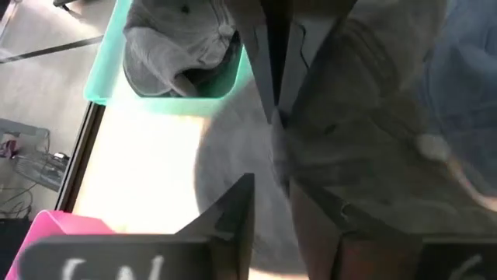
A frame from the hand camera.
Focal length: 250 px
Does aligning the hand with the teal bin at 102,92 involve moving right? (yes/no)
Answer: No.
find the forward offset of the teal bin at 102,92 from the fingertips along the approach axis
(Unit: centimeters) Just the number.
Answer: 27.9
